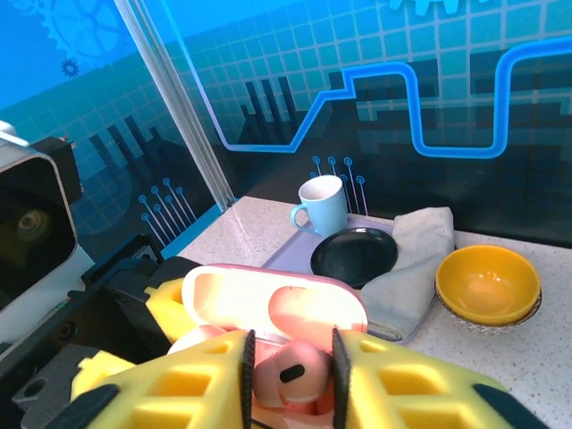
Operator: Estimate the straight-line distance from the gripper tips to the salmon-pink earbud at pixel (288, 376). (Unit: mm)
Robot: 8
